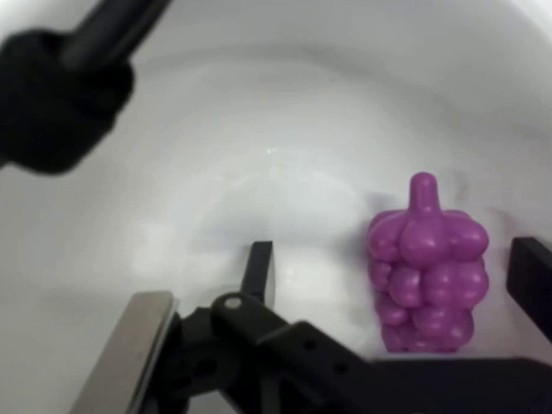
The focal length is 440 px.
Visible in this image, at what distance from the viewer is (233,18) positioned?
12.8 centimetres

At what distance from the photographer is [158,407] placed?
0.084 meters

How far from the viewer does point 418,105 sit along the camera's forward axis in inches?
5.73

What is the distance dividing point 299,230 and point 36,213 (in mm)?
91

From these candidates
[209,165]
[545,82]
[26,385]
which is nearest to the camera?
[545,82]

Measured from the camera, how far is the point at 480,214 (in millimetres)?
153

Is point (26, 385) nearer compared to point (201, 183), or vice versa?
point (26, 385)

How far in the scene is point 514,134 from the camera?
0.417ft

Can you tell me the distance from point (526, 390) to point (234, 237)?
12.0 cm

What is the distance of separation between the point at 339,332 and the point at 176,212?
0.081 m

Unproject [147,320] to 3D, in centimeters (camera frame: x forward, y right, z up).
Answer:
(10.9, -3.0, -2.7)

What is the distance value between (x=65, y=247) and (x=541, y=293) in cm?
15.5

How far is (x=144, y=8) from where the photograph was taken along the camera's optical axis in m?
0.071

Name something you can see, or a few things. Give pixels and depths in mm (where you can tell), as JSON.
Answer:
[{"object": "black cable", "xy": [51, 102]}, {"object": "purple toy grapes", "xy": [430, 271], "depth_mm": 144}]

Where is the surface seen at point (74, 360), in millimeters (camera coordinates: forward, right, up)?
(157, -67, -52)

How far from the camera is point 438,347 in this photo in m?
0.155

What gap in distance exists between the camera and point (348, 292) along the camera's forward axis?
18.1cm

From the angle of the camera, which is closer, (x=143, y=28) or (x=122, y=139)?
(x=143, y=28)
